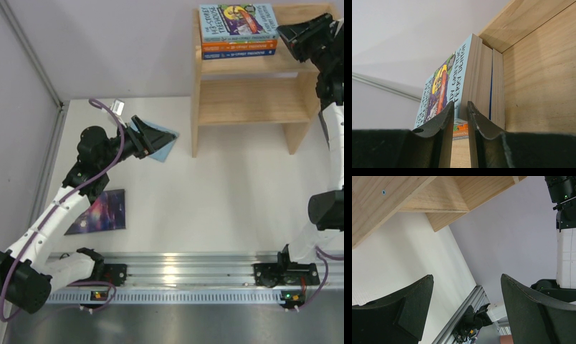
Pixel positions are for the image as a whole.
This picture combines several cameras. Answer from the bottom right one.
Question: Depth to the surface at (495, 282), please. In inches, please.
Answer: 34.2in, roughly.

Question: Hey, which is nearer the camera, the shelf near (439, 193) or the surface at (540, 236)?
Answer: The shelf near (439, 193) is closest.

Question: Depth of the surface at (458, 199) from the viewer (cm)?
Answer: About 52.3cm.

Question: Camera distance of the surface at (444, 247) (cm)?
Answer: I'd say 71.2cm.

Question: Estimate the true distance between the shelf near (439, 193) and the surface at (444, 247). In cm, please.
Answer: Best guess: 32.8cm.

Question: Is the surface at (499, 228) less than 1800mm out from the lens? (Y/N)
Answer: Y

